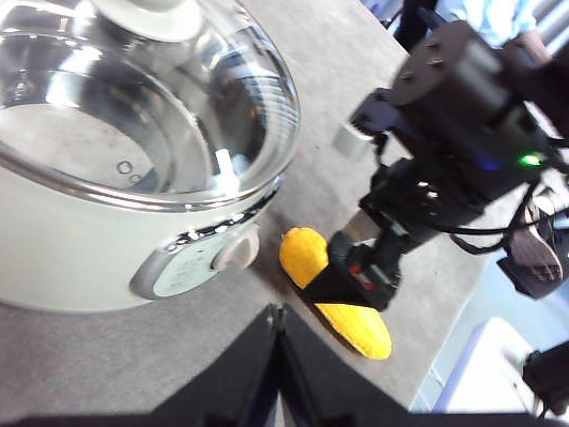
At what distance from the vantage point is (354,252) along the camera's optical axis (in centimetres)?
37.6

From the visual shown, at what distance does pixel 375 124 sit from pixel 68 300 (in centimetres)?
21.6

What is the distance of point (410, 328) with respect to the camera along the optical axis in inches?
19.11

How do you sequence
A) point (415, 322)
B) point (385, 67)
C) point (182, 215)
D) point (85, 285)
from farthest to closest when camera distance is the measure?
point (385, 67)
point (415, 322)
point (85, 285)
point (182, 215)

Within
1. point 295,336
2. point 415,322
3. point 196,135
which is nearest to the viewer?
point 295,336

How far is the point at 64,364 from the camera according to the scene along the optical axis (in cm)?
29.7

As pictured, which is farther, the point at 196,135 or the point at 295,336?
the point at 196,135

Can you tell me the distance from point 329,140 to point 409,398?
31.0cm

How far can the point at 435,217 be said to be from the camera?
1.097 ft

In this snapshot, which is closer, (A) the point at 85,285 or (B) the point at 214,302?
(A) the point at 85,285

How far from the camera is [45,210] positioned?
0.214 m

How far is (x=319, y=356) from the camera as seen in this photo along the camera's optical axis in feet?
0.318

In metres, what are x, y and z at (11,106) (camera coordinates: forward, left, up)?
(0.348, 0.196, 0.077)

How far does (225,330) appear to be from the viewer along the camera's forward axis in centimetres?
37.0

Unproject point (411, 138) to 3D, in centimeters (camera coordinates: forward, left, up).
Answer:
(31.0, -8.0, 4.7)

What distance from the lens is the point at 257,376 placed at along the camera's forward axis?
90mm

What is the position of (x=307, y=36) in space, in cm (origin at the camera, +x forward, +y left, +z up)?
(72.3, -3.4, 26.0)

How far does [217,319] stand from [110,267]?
0.453ft

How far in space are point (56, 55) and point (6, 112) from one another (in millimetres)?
54

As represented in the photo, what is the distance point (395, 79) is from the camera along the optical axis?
31.3 centimetres

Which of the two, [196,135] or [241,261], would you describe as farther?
[196,135]

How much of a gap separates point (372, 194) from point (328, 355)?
0.279m

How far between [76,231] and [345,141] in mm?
187
